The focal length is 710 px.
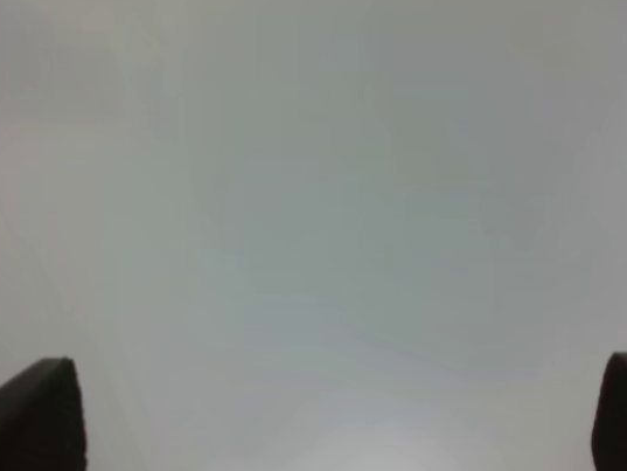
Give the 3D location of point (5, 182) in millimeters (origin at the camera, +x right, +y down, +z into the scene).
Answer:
(-87, -15, 203)

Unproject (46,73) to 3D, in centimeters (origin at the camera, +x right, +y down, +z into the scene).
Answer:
(-7.4, -4.5, 19.8)

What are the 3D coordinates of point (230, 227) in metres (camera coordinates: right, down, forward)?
(-0.025, -0.002, 0.216)

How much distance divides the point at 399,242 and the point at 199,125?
0.07 metres

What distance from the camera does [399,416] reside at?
0.791 feet

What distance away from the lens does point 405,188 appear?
0.22m

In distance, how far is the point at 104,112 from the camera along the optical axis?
0.664 feet

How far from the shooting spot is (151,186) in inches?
8.23

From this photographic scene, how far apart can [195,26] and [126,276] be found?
0.08 metres

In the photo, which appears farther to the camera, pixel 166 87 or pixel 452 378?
pixel 452 378

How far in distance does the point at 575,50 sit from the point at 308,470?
0.16m

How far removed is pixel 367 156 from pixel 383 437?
0.10 m

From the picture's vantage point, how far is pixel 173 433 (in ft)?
0.75

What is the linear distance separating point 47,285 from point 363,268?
0.313ft

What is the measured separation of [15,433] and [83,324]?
120 mm

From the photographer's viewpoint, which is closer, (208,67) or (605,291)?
(208,67)

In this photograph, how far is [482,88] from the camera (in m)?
0.22

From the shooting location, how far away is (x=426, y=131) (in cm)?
21.8

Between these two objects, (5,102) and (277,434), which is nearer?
(5,102)

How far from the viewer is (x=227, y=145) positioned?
21.0 centimetres

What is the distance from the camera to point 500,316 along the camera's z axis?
0.778ft
